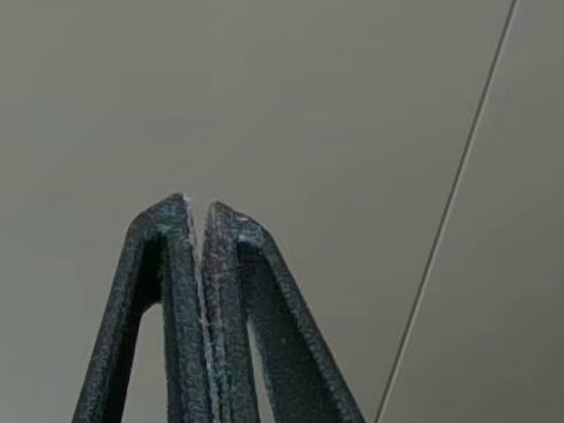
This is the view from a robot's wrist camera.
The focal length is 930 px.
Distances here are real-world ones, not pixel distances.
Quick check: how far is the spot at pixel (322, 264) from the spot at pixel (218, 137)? 3.4 inches
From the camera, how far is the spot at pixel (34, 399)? 19.7 inches
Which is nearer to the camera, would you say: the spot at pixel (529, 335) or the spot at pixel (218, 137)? the spot at pixel (218, 137)
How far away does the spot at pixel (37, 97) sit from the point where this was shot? 13.5 inches
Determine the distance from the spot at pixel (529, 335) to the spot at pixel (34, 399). 10.2 inches
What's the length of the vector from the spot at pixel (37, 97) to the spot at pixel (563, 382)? 11.3 inches
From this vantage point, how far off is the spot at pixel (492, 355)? 17.9 inches
